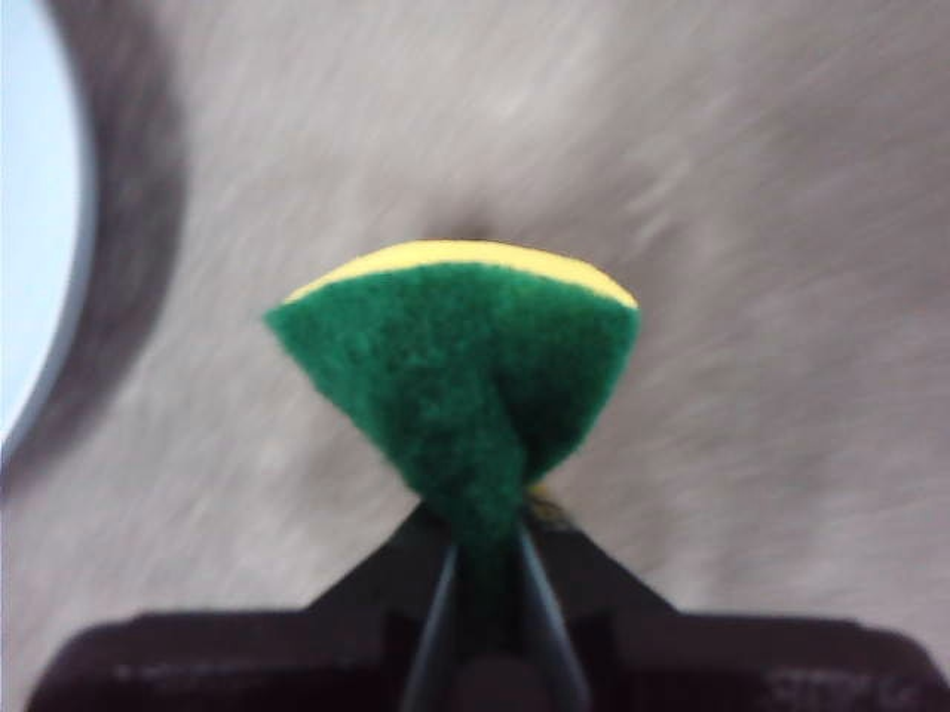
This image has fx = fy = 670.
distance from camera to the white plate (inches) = 6.0
